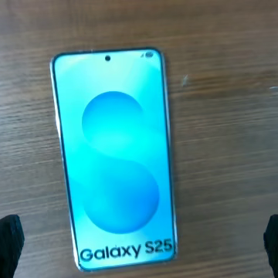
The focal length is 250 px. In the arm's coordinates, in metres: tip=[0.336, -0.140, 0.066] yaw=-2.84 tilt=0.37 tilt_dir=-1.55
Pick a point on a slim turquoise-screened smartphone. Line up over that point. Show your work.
Slim turquoise-screened smartphone: pixel (113, 158)
Where the gripper would land: (132, 178)
Error right in the picture ≈ -0.013 m
Error up in the picture ≈ 0.015 m
Picture right, in the arm's axes = (cos(yaw), sin(yaw)) = (cos(-2.84), sin(-2.84)) = (-0.955, -0.297)
Picture up, in the arm's axes = (-sin(yaw), cos(yaw)) = (0.297, -0.955)
Move = error right · picture right + error up · picture up = -0.013 · (-0.955, -0.297) + 0.015 · (0.297, -0.955) = (0.017, -0.010) m
New position = tip + move = (0.336, -0.140) + (0.017, -0.010) = (0.353, -0.150) m
Length of the move = √(0.017² + (-0.010)²) = 0.01972 m
Lined up before moving (within 0.02 m)? 0.01972 < 0.02, so yes
